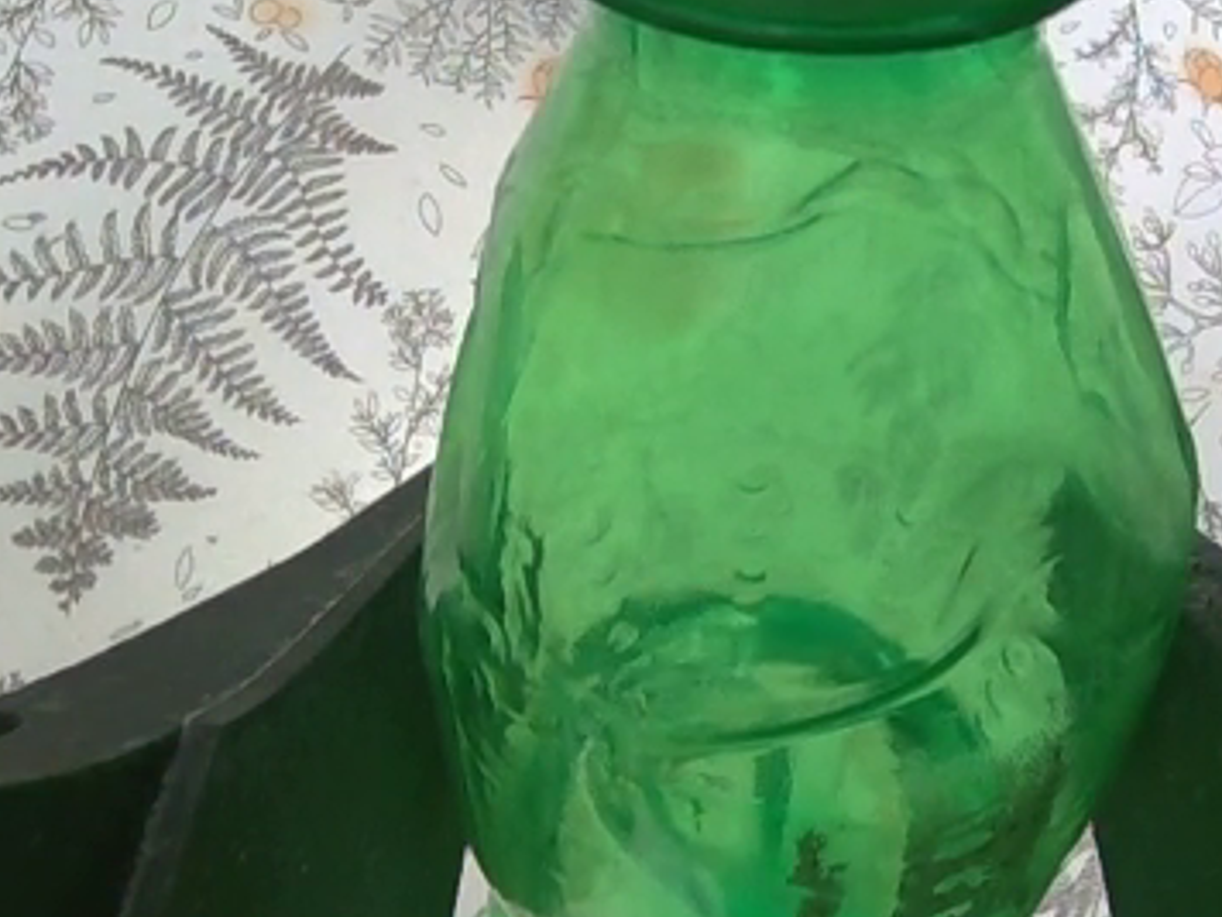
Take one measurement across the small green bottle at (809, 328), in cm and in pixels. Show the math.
True span ≈ 4.7 cm
Opposite edges: (478, 293), (1164, 366)
Span in pixels = √((1164 − 478)² + (366 − 293)²) = 690 px
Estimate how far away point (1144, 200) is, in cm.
43.2
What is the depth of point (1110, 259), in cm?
8.9
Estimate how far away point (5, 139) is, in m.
0.340
